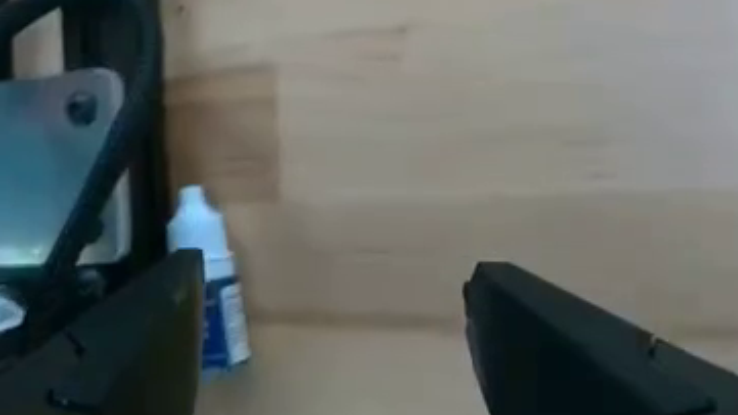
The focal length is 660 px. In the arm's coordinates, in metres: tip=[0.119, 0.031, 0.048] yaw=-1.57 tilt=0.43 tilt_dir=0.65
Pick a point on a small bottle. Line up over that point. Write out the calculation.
Small bottle: at (197, 229)
Spot straight below the gripper: (388, 238)
Error right in the picture ≈ -0.048 m
Error up in the picture ≈ 0.002 m
Picture right, in the arm's axes = (cos(yaw), sin(yaw)) = (cos(-1.57), sin(-1.57)) = (0.001, -1.000)
Picture up, in the arm's axes = (-sin(yaw), cos(yaw)) = (1.000, 0.001)
Move = error right · picture right + error up · picture up = -0.048 · (0.001, -1.000) + 0.002 · (1.000, 0.001) = (0.002, 0.048) m
New position = tip + move = (0.119, 0.031) + (0.002, 0.048) = (0.121, 0.079) m
Length of the move = √(0.002² + 0.048²) = 0.048 m
Lined up already (within 0.02 m)? 0.048 ≥ 0.02, so no
